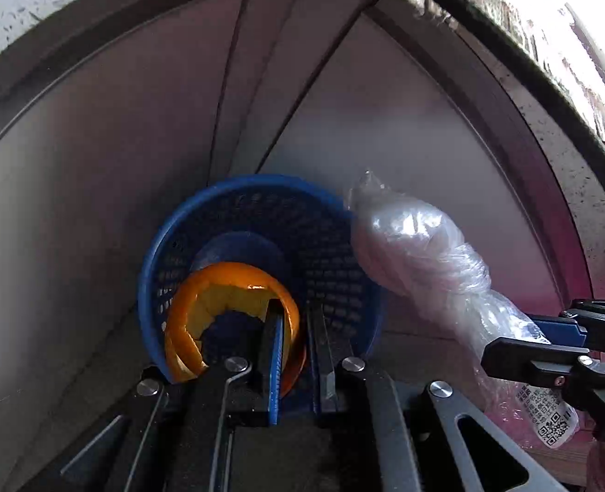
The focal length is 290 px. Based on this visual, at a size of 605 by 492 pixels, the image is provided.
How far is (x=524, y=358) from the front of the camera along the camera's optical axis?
8.1cm

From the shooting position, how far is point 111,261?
0.878 feet

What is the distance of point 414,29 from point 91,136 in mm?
186

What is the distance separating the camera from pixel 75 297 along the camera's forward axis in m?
0.232

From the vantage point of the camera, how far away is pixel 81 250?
0.615ft

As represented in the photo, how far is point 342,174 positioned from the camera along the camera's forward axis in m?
0.265

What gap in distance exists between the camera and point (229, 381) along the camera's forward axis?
2.76 inches

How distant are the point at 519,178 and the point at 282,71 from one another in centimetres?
20.0

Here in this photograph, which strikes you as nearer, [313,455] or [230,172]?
[230,172]

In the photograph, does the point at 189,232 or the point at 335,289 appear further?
the point at 335,289

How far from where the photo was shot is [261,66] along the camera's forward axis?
0.211 metres

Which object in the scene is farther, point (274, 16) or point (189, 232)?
point (189, 232)

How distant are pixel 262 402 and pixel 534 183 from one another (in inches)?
7.20

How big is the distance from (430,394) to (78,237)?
23.7 cm

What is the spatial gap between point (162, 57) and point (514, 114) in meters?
0.189

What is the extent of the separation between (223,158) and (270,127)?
0.322ft

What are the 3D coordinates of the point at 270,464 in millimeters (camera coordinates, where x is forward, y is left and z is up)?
(619, 81, -606)

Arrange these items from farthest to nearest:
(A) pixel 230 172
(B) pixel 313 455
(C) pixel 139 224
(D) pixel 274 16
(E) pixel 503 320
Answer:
(B) pixel 313 455
(A) pixel 230 172
(C) pixel 139 224
(D) pixel 274 16
(E) pixel 503 320

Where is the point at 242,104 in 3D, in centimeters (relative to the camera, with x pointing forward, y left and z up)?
(25.4, 5.8, 14.0)

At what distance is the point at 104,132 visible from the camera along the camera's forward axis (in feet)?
0.394

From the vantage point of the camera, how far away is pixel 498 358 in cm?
8.9

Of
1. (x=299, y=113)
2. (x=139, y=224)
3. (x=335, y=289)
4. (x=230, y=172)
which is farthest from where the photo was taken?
(x=230, y=172)

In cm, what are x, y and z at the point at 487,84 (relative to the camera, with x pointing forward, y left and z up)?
(11.1, -10.0, 8.5)
